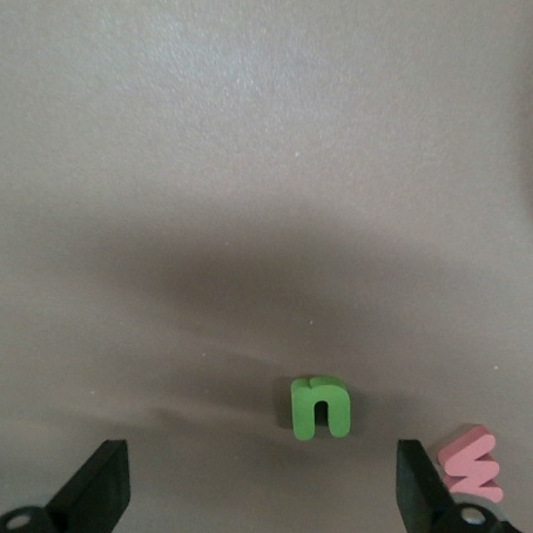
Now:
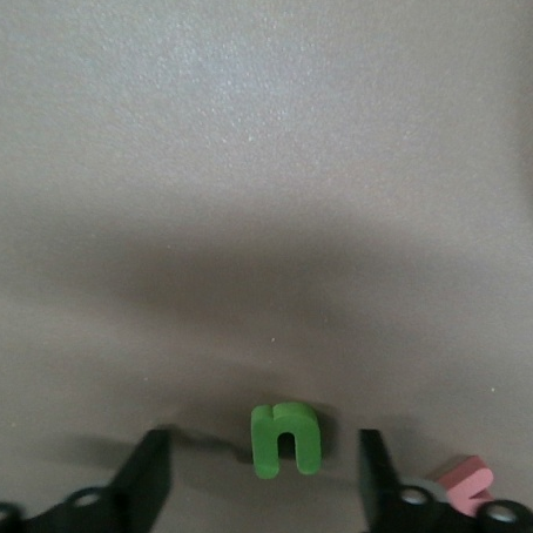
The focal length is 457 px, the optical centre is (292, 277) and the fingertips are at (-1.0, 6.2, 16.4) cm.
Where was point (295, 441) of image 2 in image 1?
[328, 409]
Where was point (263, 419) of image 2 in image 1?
[302, 389]
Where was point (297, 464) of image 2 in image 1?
[330, 428]
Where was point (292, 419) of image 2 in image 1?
[327, 390]
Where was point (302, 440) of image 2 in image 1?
[334, 408]
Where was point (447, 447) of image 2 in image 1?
[456, 418]
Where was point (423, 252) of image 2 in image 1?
[438, 251]
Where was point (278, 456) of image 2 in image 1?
[314, 420]
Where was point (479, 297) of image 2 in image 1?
[485, 288]
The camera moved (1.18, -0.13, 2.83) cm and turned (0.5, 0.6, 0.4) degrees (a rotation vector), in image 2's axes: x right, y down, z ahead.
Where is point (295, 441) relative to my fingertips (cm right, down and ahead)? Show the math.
Match in image 1: (328, 409)
Lens distortion: small
Without the rotation = (328, 409) rotated by (-0.5, -0.6, -0.4) degrees = (324, 413)
Parallax in x = 324 - 295 = 29 px
Pixels from centre = 324 - 292 = 32 px
Depth = (focal length * move right - pixels from centre * move ahead) / parallax = (457 * 1.18 - 32 * 2.83) / 29 = (539.26 - 90.56) / 29 = 448.7 / 29 = 15.5 cm
Right of the camera = (x - centre x) * depth / focal length = (295 - 292) * 15.5 / 457 = 0.1 cm
Down from the camera = (y - centre y) * depth / focal length = (441 - 277) * 15.5 / 457 = 5.6 cm
Offset = (right, down, depth) - fingertips = (0.1, 5.6, 15.5) - (-1.0, 6.2, 16.4) = (1.1, -0.6, -0.9) cm
Is that point where the fingertips would close? yes
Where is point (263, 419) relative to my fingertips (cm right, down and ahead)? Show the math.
Match in image 1: (302, 389)
Lens distortion: small
Without the rotation = (302, 389) rotated by (-0.5, -0.6, -0.4) degrees = (298, 393)
Parallax in x = 298 - 263 = 35 px
Pixels from centre = 298 - 292 = 6 px
Depth = (focal length * move right - pixels from centre * move ahead) / parallax = (457 * 1.18 - 6 * 2.83) / 35 = (539.26 - 16.98) / 35 = 522.28 / 35 = 14.9 cm
Right of the camera = (x - centre x) * depth / focal length = (263 - 292) * 14.9 / 457 = -0.9 cm
Down from the camera = (y - centre y) * depth / focal length = (419 - 277) * 14.9 / 457 = 4.6 cm
Offset = (right, down, depth) - fingertips = (-0.9, 4.6, 14.9) - (-1.0, 6.2, 16.4) = (0.1, -1.6, -1.5) cm
Is that point where the fingertips would close? maybe
